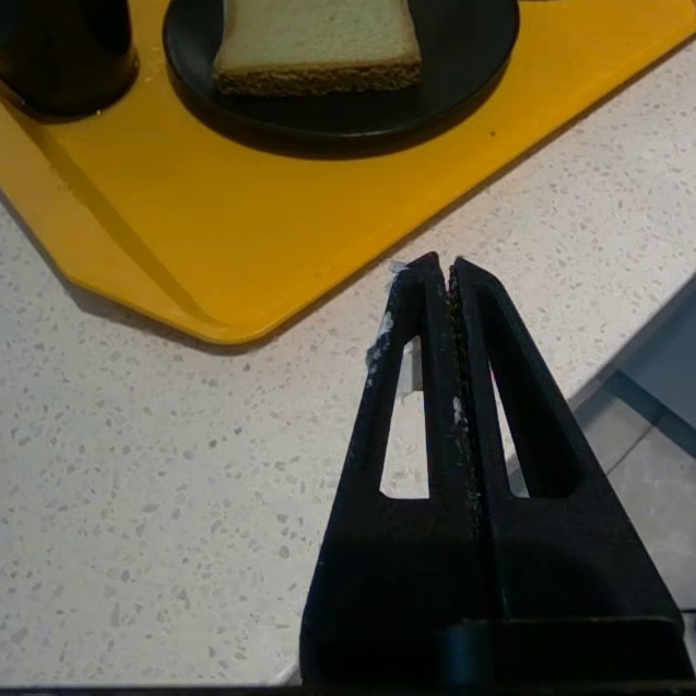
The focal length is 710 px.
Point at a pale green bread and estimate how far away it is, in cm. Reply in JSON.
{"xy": [318, 22], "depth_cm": 39.2}
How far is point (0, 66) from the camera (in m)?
0.35
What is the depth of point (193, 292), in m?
0.32
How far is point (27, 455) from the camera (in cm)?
28.0
